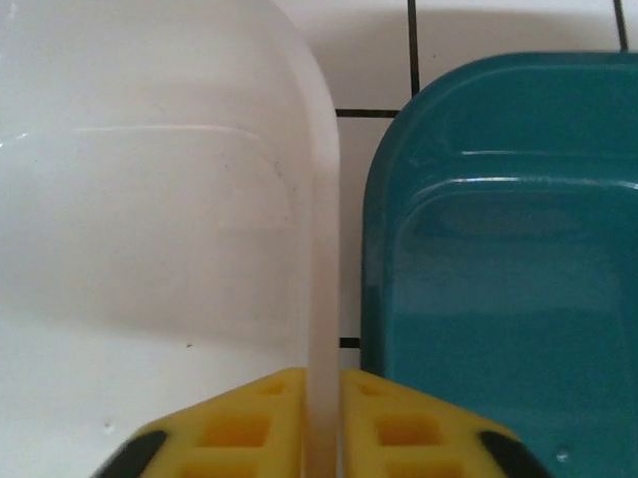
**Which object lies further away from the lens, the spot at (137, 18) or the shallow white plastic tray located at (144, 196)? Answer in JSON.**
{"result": "shallow white plastic tray located at (144, 196)"}

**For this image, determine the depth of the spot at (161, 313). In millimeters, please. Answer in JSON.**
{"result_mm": 161}

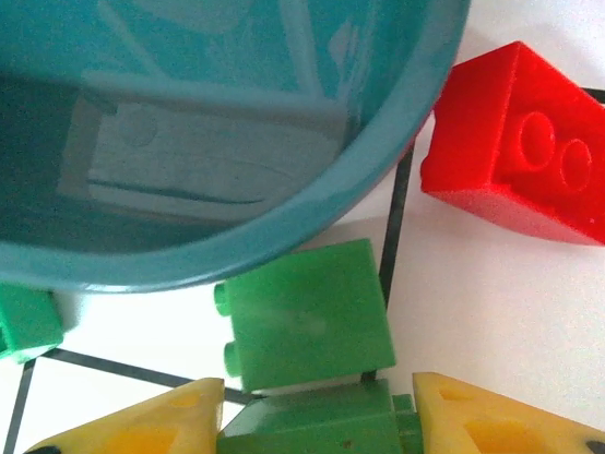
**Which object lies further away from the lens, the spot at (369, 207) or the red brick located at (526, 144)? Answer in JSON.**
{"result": "spot at (369, 207)"}

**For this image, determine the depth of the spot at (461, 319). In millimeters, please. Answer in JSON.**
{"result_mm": 114}

